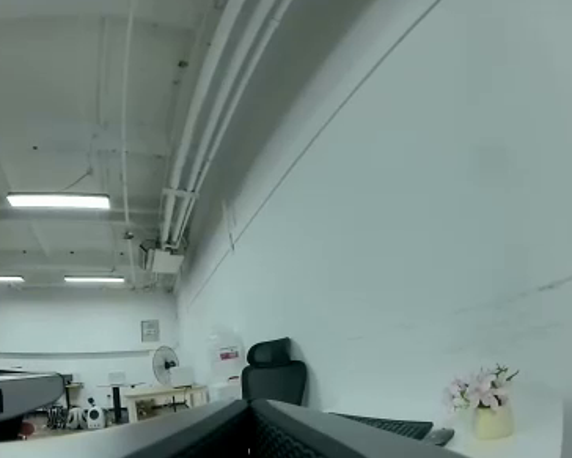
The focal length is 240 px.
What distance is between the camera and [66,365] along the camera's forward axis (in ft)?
10.543

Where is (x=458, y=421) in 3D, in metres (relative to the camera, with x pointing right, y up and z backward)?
(0.584, -0.563, -0.525)

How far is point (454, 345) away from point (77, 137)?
141.39 inches

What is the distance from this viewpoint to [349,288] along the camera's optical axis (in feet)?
3.408

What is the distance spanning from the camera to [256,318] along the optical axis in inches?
67.35

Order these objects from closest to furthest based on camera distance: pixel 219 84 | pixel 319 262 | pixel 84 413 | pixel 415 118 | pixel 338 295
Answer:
pixel 415 118 < pixel 338 295 < pixel 319 262 < pixel 219 84 < pixel 84 413

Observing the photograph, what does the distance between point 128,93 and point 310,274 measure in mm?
2572

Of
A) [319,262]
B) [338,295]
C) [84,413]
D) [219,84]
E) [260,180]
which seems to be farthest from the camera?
[84,413]

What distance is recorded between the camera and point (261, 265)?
1757 mm

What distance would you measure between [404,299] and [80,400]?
615.6 cm

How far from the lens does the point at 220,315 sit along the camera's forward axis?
2412 mm

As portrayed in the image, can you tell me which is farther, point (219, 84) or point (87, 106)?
point (87, 106)

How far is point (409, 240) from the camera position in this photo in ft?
2.790

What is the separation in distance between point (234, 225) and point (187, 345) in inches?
112.07

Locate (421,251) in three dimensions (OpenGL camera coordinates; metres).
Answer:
(0.481, -0.060, -0.799)

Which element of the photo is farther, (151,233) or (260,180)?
(151,233)

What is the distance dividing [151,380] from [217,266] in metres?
3.791

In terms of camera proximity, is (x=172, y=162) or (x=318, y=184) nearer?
(x=318, y=184)

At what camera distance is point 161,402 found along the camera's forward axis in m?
3.556

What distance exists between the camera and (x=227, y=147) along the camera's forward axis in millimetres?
2728

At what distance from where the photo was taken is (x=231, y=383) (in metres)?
1.622

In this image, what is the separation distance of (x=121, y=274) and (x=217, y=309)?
10.315 feet

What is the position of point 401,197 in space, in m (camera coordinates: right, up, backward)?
(0.442, 0.131, -0.904)
